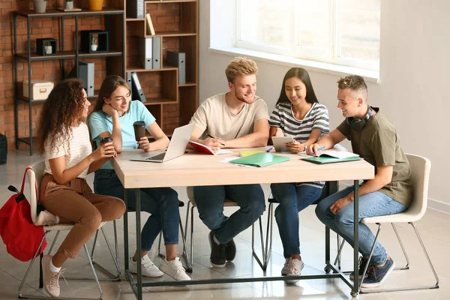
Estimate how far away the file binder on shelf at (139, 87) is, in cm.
1130.3
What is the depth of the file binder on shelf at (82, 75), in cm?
1092.4
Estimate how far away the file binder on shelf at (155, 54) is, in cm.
1145.6
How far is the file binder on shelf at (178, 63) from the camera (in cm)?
1170.5
